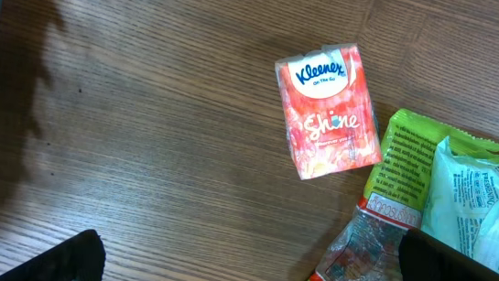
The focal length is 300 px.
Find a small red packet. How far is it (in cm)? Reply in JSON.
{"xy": [332, 139], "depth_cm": 18.0}
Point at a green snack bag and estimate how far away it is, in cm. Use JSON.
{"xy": [355, 277], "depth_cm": 21.5}
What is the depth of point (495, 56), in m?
0.20
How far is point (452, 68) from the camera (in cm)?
20.6
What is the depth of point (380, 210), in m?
0.20
